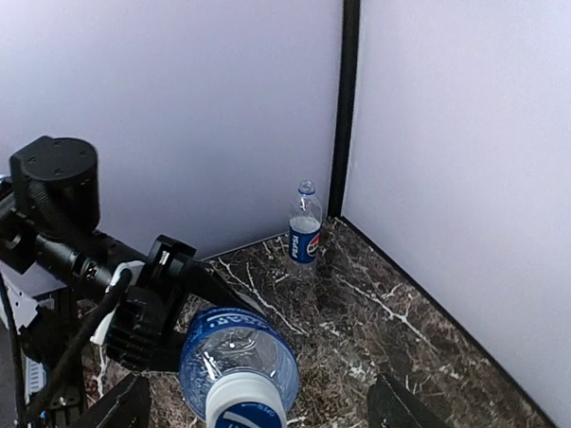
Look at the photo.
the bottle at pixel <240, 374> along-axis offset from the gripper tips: 2.0 centimetres.
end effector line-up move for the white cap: Left by 0.5 centimetres; down by 1.5 centimetres.
